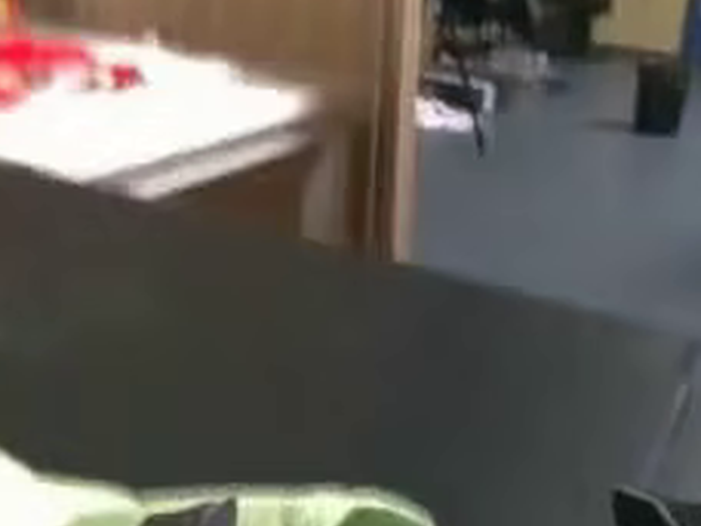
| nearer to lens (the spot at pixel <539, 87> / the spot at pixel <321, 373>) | the spot at pixel <321, 373> |
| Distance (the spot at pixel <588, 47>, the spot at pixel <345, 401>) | 713 centimetres |
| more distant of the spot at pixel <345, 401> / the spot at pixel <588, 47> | the spot at pixel <588, 47> |
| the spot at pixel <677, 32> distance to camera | 704 centimetres |
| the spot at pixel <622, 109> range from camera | 571 centimetres |
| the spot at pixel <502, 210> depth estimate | 373 centimetres |
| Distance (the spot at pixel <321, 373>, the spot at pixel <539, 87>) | 591 centimetres |
